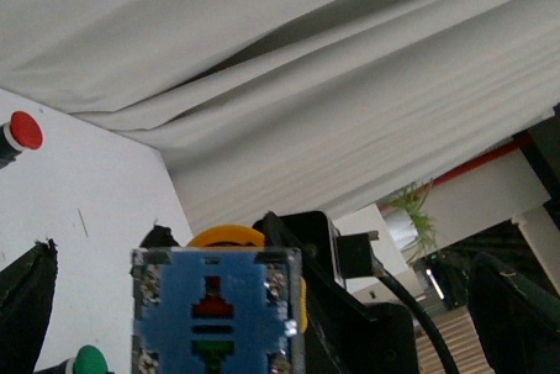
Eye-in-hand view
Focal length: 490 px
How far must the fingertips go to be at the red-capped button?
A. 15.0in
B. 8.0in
A
